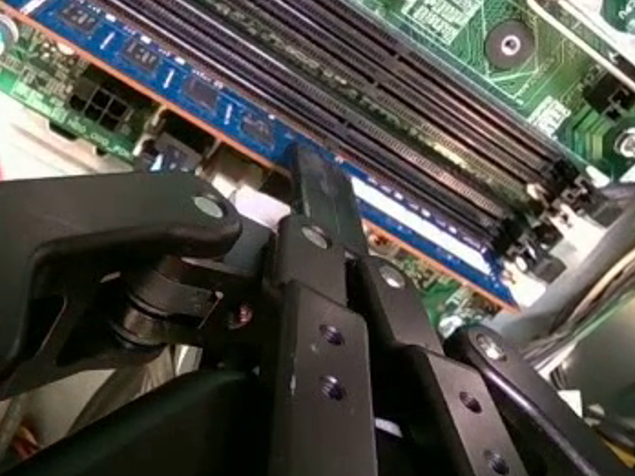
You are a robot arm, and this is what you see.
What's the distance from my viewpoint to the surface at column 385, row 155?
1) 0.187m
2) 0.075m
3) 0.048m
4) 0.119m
1
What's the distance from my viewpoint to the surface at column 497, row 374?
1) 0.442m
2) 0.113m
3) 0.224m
2
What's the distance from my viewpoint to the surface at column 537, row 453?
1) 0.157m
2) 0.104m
2
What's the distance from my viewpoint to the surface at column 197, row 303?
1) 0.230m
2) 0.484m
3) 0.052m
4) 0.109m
4
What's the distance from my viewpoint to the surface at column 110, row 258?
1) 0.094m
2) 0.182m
1
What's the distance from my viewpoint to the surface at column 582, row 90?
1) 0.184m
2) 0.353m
1
